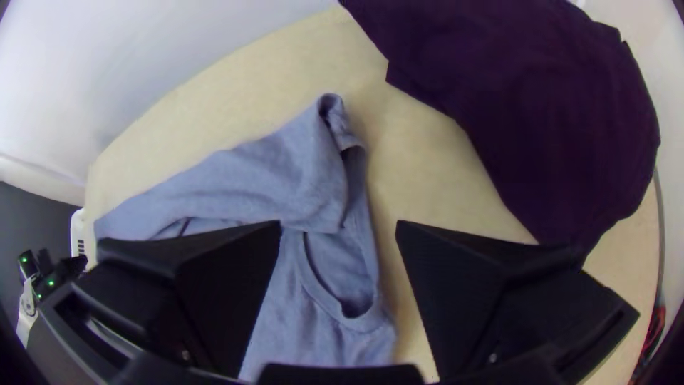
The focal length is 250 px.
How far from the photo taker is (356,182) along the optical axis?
0.190 meters

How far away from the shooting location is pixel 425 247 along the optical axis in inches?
3.15

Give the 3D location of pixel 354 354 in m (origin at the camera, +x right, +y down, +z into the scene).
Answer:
(0.010, 0.158, 0.157)

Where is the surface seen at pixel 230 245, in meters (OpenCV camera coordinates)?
(-0.032, 0.023, 0.062)

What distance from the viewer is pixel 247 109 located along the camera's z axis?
25.5 cm

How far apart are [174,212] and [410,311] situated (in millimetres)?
253

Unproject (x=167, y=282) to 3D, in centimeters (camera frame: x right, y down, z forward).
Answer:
(-3.7, 2.5, 3.7)

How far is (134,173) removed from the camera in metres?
0.319

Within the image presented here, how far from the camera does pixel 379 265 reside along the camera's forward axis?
171 millimetres

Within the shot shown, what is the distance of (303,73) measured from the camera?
0.243 meters

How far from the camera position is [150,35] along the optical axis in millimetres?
283

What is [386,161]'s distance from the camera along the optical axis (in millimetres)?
193

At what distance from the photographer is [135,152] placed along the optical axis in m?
0.334

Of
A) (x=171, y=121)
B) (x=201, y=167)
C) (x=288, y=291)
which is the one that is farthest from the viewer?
(x=171, y=121)

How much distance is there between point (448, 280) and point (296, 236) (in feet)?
0.512

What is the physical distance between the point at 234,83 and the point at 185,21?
181mm

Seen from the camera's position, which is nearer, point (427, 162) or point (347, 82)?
point (427, 162)

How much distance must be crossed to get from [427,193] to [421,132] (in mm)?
50

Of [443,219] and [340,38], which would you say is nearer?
[443,219]

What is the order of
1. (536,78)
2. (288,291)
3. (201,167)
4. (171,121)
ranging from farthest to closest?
(171,121)
(201,167)
(288,291)
(536,78)

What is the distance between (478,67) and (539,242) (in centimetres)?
14.0

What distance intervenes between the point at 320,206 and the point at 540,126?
0.169 m

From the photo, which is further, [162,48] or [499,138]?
[162,48]
